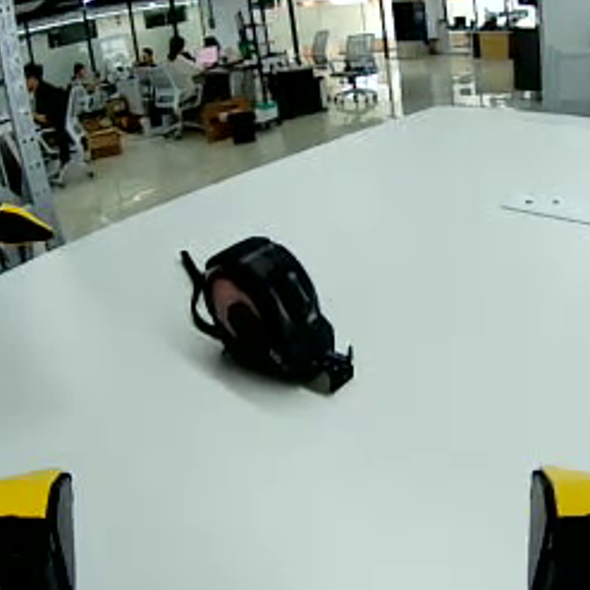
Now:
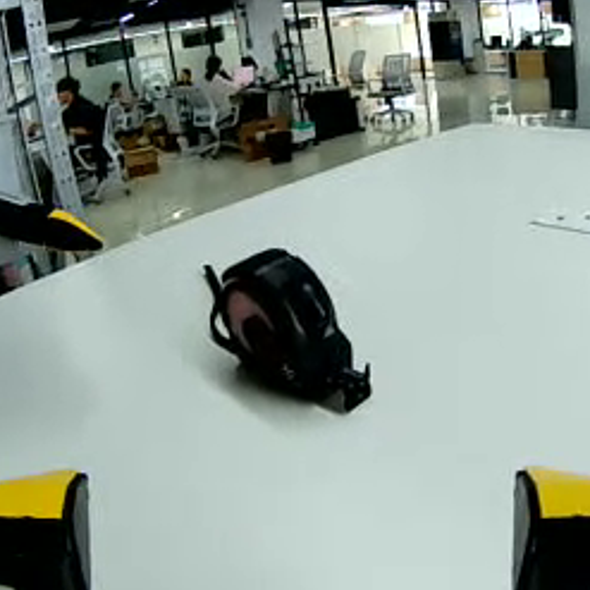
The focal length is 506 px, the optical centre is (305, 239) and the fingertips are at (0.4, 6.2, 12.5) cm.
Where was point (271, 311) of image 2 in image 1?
[256, 299]
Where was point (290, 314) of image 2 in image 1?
[276, 301]
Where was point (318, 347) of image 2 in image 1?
[304, 332]
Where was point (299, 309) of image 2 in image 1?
[285, 296]
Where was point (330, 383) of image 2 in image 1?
[316, 366]
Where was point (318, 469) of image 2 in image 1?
[306, 456]
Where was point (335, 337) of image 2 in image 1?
[318, 322]
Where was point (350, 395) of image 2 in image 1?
[334, 377]
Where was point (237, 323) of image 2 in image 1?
[222, 310]
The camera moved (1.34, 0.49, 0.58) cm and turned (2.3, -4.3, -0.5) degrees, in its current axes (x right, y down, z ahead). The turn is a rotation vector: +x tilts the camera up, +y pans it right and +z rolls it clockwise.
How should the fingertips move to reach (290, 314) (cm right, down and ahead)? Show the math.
Match in image 1: (276, 301)
Lens distortion: small
Without the rotation = (276, 301) rotated by (-2.3, 4.3, 0.5) degrees = (313, 322)
Disparity in x = 313 - 290 = 23 px
Pixels from centre = 313 - 305 = 8 px
Depth = (focal length * move right - pixels from centre * move ahead) / disparity = (506 * 1.34 - 8 * 0.58) / 23 = (678.04 - 4.64) / 23 = 673.4 / 23 = 29.3 cm
Right of the camera = (x - centre x) * depth / focal length = (290 - 305) * 29.3 / 506 = -0.9 cm
Down from the camera = (y - centre y) * depth / focal length = (314 - 239) * 29.3 / 506 = 4.3 cm
From the fingertips = (right, down, depth) - fingertips = (-0.9, 4.3, 29.3) - (0.4, 6.2, 12.5) = (-1.3, -1.9, 16.8) cm
If I closed now, would that point be between the fingertips? no
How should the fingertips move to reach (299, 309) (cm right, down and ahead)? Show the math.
Match in image 1: (285, 296)
Lens distortion: small
Without the rotation = (285, 296) rotated by (-2.3, 4.3, 0.5) degrees = (322, 317)
Disparity in x = 322 - 299 = 23 px
Pixels from centre = 322 - 305 = 17 px
Depth = (focal length * move right - pixels from centre * move ahead) / disparity = (506 * 1.34 - 17 * 0.58) / 23 = (678.04 - 9.86) / 23 = 668.18 / 23 = 29.1 cm
Right of the camera = (x - centre x) * depth / focal length = (299 - 305) * 29.1 / 506 = -0.3 cm
Down from the camera = (y - centre y) * depth / focal length = (309 - 239) * 29.1 / 506 = 4.0 cm
From the fingertips = (right, down, depth) - fingertips = (-0.3, 4.0, 29.1) - (0.4, 6.2, 12.5) = (-0.7, -2.2, 16.6) cm
If I closed now, would that point be between the fingertips? no
